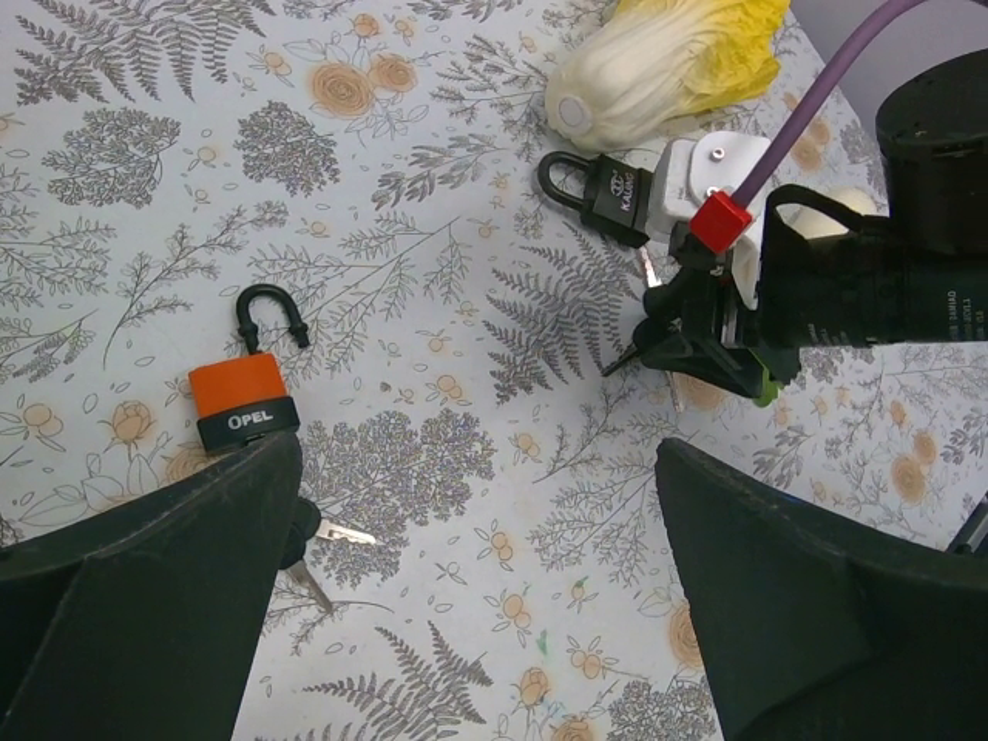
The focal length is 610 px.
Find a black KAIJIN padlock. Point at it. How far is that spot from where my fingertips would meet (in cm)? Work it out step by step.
Where the fingertips would meet: at (476, 449), depth ~ 14.9 cm
Black KAIJIN padlock: at (612, 207), depth ~ 41.5 cm
Forward = object depth - fingertip depth = 41.5 - 14.9 = 26.6 cm
Right of the fingertips ~ 9.1 cm
Down from the fingertips ~ -13.3 cm
Distance = sqrt(forward**2 + right**2 + down**2) = sqrt(26.6**2 + 9.1**2 + (-13.3)**2) = 31.1 cm
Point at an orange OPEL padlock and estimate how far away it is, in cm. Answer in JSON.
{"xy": [241, 397], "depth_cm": 29.1}
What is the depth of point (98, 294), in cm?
29.9
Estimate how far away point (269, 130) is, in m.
0.357
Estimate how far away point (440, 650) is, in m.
0.319
